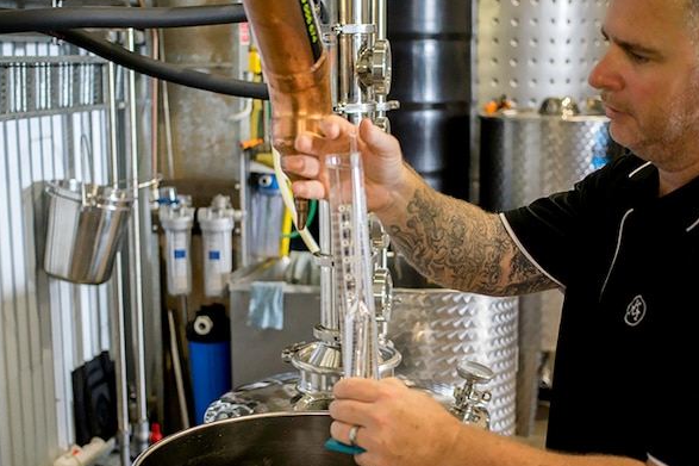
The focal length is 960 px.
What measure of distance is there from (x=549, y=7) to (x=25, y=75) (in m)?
2.00

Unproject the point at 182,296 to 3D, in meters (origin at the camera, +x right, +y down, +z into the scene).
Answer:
(-0.58, 0.22, 3.34)

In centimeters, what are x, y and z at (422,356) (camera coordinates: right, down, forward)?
(21, 36, 281)

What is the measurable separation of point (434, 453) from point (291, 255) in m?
2.23

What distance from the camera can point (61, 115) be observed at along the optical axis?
9.21 feet

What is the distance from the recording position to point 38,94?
2616 millimetres

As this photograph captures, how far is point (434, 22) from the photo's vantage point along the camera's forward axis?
10.2 feet

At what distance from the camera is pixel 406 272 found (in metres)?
3.11

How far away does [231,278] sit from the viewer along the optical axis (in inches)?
119

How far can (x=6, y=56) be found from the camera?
2.41 metres

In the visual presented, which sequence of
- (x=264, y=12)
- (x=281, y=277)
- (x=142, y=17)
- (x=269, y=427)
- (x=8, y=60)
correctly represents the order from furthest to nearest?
(x=281, y=277) → (x=8, y=60) → (x=142, y=17) → (x=269, y=427) → (x=264, y=12)

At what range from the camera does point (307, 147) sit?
114 cm

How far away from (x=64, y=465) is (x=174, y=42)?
143cm

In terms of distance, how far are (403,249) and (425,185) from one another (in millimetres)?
120

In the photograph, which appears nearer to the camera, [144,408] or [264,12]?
[264,12]

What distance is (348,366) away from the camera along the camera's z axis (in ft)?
3.73

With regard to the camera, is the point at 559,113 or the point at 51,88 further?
the point at 559,113

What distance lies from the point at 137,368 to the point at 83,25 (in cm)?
185

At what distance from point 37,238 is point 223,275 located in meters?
0.71

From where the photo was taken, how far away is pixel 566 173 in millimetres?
3432

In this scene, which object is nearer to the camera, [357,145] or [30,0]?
[357,145]

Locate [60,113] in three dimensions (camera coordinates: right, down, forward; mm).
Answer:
(-828, -341, 2742)

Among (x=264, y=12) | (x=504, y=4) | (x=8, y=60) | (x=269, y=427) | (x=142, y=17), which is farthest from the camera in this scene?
(x=504, y=4)
